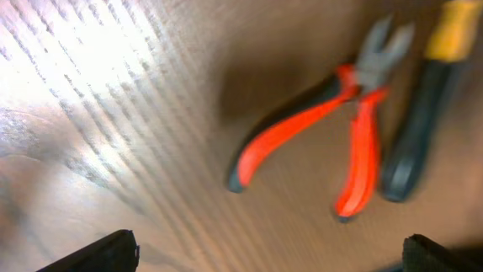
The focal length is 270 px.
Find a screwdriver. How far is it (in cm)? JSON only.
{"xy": [451, 40], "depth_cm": 11.6}
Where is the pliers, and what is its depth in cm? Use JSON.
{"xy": [379, 58], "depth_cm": 12.4}
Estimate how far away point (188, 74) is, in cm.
12.0
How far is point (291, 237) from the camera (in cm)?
17.7
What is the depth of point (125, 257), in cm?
8.9
